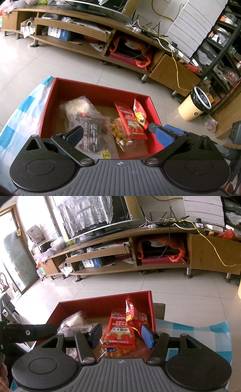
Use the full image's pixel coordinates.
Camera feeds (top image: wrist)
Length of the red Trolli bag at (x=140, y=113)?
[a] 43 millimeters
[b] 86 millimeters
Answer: [b] 86 millimeters
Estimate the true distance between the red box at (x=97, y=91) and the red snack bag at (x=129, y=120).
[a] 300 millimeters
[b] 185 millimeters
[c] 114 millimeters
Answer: [c] 114 millimeters
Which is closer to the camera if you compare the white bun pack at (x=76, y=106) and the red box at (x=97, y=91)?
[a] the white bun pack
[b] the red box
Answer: [a] the white bun pack
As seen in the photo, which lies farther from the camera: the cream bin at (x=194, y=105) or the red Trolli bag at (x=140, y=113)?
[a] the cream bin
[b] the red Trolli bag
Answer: [a] the cream bin
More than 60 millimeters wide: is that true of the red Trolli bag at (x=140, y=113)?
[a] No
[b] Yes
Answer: [a] No
